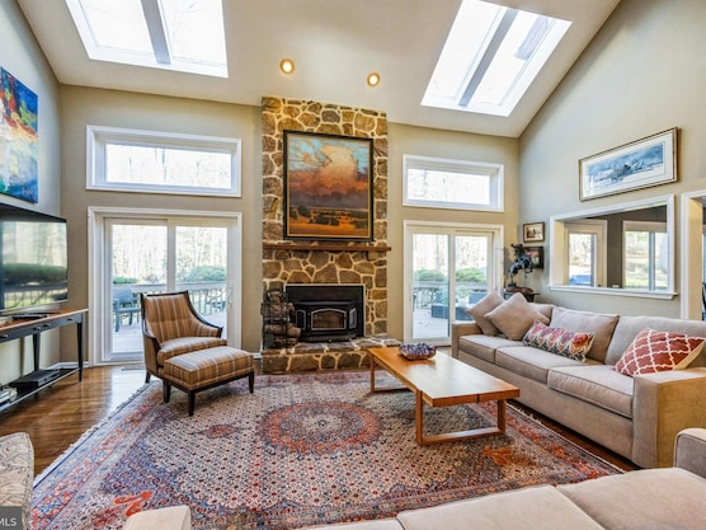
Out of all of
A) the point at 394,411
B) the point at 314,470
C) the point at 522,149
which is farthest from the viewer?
the point at 522,149

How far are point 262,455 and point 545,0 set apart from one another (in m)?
5.45

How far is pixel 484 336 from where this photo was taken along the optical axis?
150 inches

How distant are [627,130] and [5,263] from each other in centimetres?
663

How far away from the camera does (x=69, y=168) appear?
3822 millimetres

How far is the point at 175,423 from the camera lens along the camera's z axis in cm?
251

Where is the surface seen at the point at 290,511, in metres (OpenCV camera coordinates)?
(-0.33, 1.26, 1.65)

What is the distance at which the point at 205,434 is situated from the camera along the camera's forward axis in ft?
7.79

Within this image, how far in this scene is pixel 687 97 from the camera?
3498 millimetres

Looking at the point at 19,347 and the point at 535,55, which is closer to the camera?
the point at 19,347

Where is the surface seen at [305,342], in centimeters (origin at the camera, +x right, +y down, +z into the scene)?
(-65, 103, 429)

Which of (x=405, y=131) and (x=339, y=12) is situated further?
(x=405, y=131)

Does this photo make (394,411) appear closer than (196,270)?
Yes

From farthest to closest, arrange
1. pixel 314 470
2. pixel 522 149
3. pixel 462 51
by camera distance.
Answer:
1. pixel 522 149
2. pixel 462 51
3. pixel 314 470

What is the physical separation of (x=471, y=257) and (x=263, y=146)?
3.71 m

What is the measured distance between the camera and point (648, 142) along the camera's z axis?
12.6 ft

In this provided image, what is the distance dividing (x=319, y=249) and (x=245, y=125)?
78.5 inches

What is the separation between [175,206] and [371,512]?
13.2 ft

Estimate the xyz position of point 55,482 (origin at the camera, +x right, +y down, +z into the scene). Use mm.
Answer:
(-1737, 1263, 1816)

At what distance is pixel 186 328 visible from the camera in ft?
11.3

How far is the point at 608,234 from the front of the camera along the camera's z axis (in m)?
5.45

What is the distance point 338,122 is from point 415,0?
163cm

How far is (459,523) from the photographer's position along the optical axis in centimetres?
104
